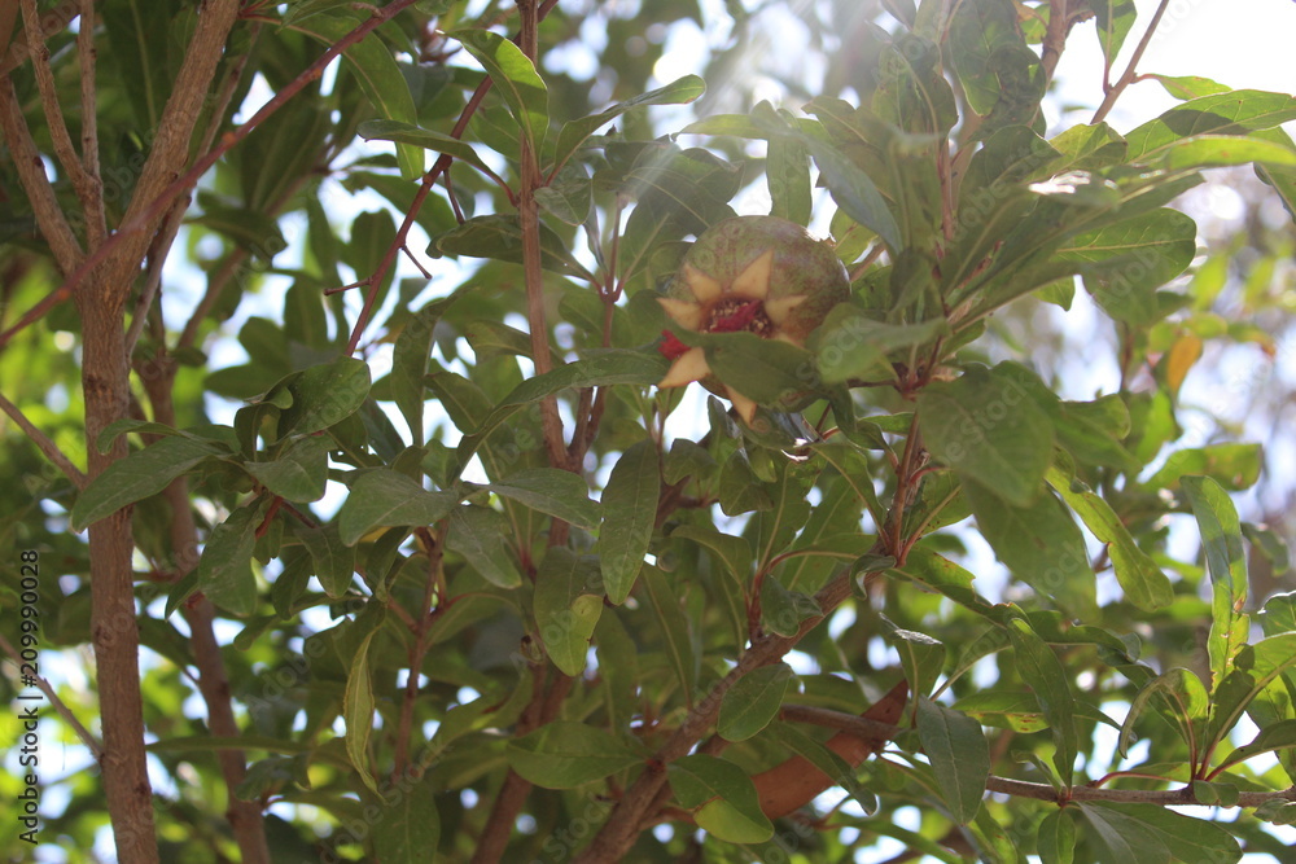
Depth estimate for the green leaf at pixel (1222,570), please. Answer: 51.6 centimeters
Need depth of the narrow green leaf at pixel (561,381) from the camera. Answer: 45.9 centimeters
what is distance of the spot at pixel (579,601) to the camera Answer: 48.8 centimeters
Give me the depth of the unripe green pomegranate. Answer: 44.5 centimeters
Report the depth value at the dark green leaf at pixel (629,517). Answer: 46.6 centimeters
